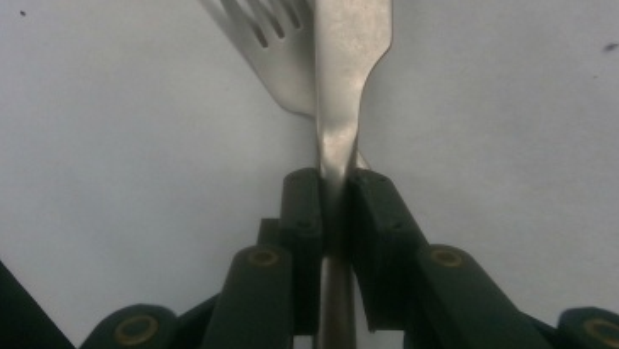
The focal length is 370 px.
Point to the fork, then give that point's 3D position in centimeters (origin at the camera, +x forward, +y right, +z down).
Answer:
(270,34), at (11.1, -1.2, -4.2)

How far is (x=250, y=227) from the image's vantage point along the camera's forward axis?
0.390 ft

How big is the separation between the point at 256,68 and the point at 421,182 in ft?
0.209

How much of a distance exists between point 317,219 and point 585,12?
0.112m

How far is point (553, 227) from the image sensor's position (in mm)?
119

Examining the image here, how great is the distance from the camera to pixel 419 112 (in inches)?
4.63

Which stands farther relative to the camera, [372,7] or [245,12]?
[245,12]

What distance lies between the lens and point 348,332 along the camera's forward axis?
87mm

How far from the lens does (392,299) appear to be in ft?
0.227

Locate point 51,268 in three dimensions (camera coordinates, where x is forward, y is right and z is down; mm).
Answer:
(119, -85, 31)

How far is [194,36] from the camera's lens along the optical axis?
0.117 m

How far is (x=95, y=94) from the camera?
117 millimetres

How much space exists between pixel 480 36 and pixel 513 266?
0.244 ft

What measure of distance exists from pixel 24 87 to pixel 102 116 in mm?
28

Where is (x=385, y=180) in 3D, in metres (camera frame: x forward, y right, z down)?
(0.088, 0.018, 0.001)

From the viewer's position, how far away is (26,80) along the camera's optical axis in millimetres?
117

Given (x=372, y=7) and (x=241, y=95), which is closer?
(x=372, y=7)
